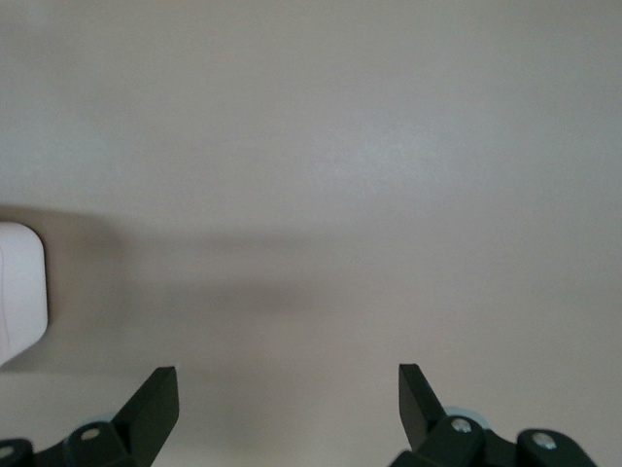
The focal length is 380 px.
The camera's distance to point 313,287 comes out to 0.574 metres.
Measured from the camera, point 228,59 is 0.538 metres away.
The direct distance between point 313,287 and point 228,59 works out to 0.355 metres.
Along the camera's viewing axis, point 376,26 is 0.527 metres out.
